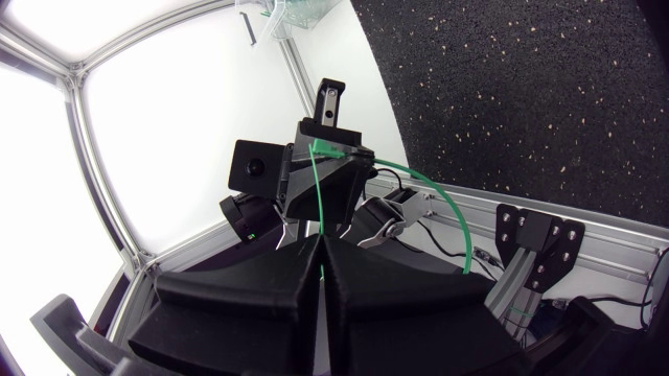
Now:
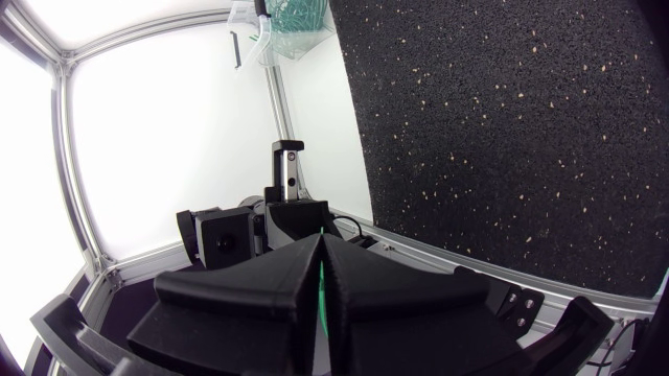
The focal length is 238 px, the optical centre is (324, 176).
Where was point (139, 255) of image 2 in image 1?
[178, 245]
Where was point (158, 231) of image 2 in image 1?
[193, 217]
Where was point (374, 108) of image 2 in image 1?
[397, 60]
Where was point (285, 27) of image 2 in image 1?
out of view
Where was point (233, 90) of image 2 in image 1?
[251, 68]
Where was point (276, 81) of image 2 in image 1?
[292, 54]
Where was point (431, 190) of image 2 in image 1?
[463, 131]
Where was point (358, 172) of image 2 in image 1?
[388, 127]
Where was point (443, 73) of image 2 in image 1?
[458, 17]
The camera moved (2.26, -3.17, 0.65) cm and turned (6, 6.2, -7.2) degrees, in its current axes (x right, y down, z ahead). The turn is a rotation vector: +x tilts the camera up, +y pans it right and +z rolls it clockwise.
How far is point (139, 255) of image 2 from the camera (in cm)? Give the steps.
Match in image 1: (178, 245)
Lens distortion: too large to triangulate
Depth ≈ 55.5 cm
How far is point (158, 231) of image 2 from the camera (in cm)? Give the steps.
Match in image 1: (193, 217)
Lens distortion: too large to triangulate
Depth ≈ 60.2 cm
